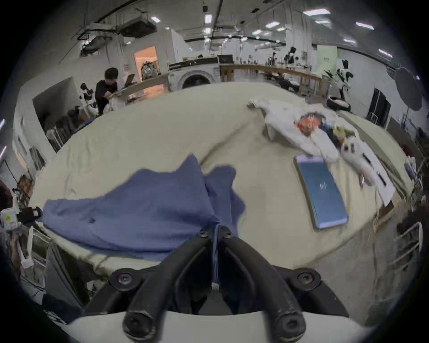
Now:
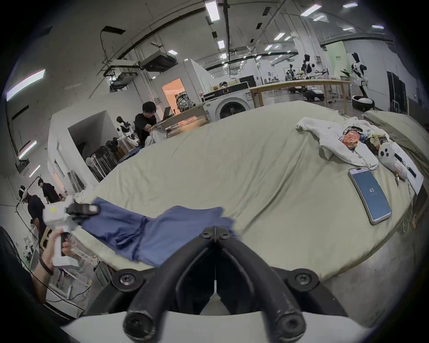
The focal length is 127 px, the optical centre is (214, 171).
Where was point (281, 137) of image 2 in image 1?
[227, 111]
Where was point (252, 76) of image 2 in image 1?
[231, 55]
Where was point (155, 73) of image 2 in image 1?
[130, 39]
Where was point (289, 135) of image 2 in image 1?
[239, 111]
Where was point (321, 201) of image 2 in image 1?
[246, 185]
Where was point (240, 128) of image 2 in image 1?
[191, 100]
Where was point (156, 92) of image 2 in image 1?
[127, 58]
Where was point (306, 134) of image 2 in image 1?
[256, 112]
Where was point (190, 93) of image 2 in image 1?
[161, 62]
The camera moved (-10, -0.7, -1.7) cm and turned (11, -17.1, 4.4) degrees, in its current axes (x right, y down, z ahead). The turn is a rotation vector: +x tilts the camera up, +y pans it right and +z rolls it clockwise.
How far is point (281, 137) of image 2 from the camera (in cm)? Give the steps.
In image 1: (227, 111)
Lens distortion: too large to triangulate
Depth by eye: about 43.4 cm
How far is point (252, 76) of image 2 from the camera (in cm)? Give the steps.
In image 1: (231, 55)
Lens distortion: too large to triangulate
Depth by eye: about 621.8 cm
